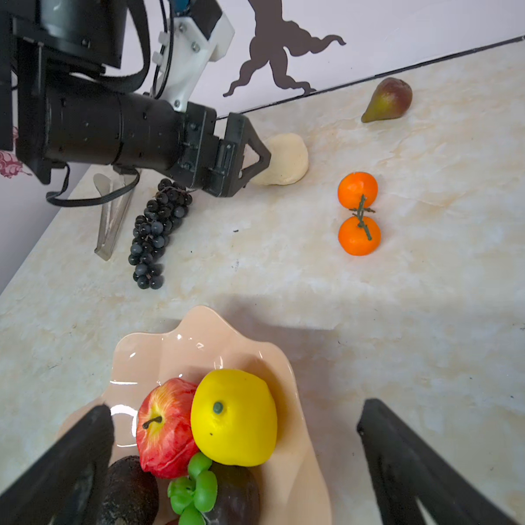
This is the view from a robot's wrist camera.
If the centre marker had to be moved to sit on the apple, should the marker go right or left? left
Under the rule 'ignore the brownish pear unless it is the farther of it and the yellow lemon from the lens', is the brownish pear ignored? no
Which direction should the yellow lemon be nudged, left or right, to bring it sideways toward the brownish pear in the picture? right
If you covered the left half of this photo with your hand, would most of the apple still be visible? no
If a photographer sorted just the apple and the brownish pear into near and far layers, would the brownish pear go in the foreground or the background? the background
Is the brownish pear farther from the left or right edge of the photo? left
